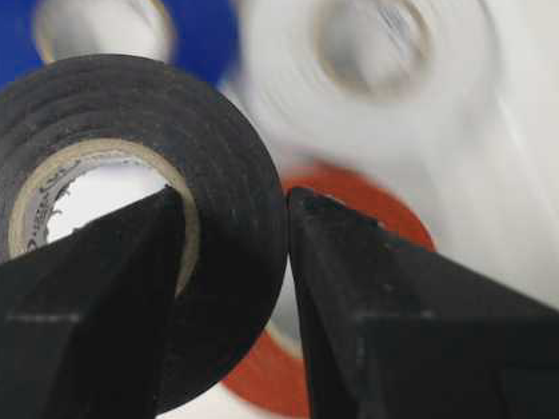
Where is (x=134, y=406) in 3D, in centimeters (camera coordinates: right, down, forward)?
(-1.9, 2.6, 11.5)

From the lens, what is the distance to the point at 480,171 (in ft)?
0.910

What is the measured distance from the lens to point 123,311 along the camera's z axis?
0.334 ft

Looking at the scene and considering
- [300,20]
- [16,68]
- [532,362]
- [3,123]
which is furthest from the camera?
[300,20]

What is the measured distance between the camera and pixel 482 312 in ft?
0.294

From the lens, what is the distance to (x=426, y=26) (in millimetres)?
262

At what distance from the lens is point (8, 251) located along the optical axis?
137 mm

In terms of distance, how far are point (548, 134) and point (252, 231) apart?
16.1 centimetres

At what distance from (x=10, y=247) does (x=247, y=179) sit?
4.0 cm

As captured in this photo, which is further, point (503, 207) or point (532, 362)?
point (503, 207)

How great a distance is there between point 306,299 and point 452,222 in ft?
0.508

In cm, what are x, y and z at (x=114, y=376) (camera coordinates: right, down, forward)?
(-2.0, 2.0, 10.3)

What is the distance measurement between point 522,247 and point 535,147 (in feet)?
0.105

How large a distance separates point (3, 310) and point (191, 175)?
5.7 cm

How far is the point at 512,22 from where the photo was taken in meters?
0.272

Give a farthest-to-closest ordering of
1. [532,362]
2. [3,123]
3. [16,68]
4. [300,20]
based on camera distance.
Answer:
[300,20], [16,68], [3,123], [532,362]

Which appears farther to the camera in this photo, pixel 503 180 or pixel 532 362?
pixel 503 180

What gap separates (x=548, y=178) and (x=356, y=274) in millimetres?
193

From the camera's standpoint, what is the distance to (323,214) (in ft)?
0.424

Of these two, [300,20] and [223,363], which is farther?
[300,20]

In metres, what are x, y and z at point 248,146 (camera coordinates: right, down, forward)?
(-0.005, -0.011, 0.143)

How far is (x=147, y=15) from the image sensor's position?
0.251 metres

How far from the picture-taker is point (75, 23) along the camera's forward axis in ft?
0.819
